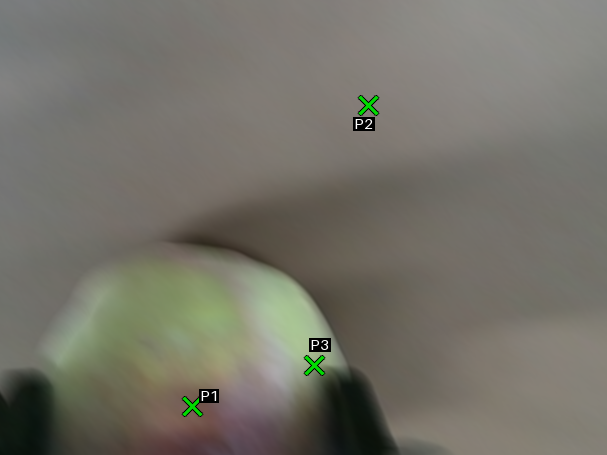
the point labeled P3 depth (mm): 153
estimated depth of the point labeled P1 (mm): 137
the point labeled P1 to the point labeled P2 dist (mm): 79
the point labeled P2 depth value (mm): 164
